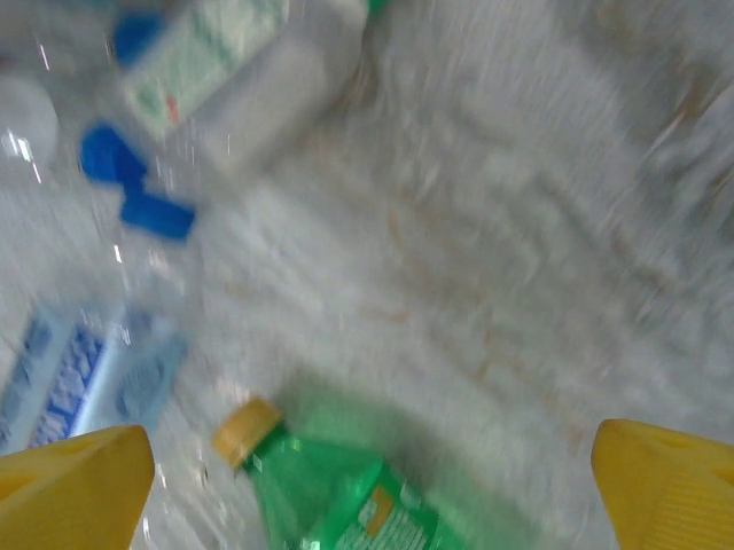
What's the depth to the green bottle at [333, 493]?
Answer:
17.4 centimeters.
Tell me: pixel [242, 174] or pixel [559, 513], which is nearer the camera?
Answer:
Pixel [559, 513].
What's the distance from my viewpoint to pixel [666, 111]?
Answer:
20.1 centimeters.
Depth estimate for pixel [104, 410], please.
Answer:
18.9 centimeters.
Please compute the straight-line distance between pixel [666, 111] and the green bottle at [333, 493].
Answer:
22.0 centimeters.
Please tell me the depth of pixel [403, 291] as seen from the camera.
Answer:
21.9 centimeters.
